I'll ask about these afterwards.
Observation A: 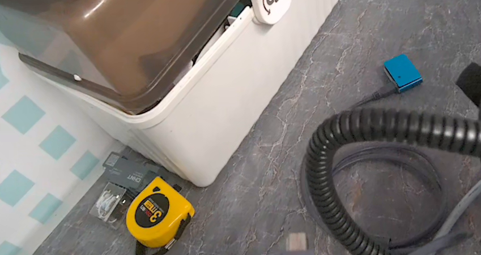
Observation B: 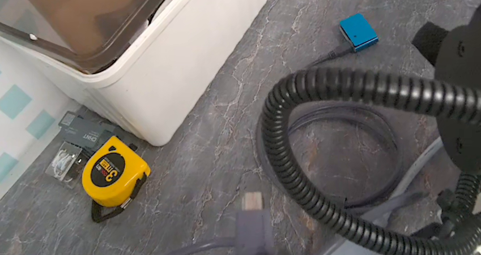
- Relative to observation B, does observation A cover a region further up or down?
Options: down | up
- up
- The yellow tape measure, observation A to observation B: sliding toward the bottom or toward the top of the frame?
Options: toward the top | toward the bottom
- toward the top
